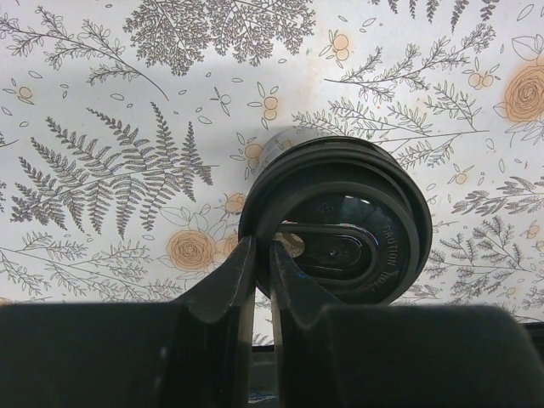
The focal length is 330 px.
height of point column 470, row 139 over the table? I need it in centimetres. 0.0 cm
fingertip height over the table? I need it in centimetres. 11.5 cm
